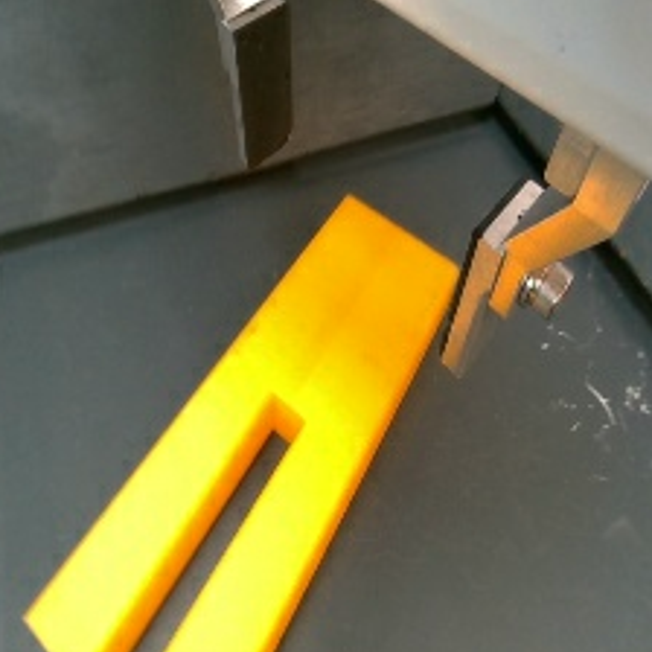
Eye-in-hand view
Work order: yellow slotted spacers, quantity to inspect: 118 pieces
[request] Please compare point (120,432) and point (589,158) and say which is nearer to the camera.
[reply] It's point (589,158).
[request] I need to know: is the dark floor at (571,534) over 0.064 metres from the camera? (Y/N)
[reply] Y
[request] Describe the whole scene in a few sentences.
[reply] A bright yellow, fork-shaped piece with a slot in it lies on a dark grey surface with raised grey sides. Two metal gripper fingers reach in from the upper part of the picture, and a bolt shows on the right one. Some white scuff marks are visible on the surface at the right.
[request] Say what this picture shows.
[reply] It shows a yellow slotted piece lying on a grey surface beneath the metal fingers of a gripper.
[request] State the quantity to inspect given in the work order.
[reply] The work order gives a quantity of 118 pieces to inspect.
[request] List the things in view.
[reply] A yellow slotted piece, two metal gripper fingers, a bolt, and a grey surface with grey walls are in view.
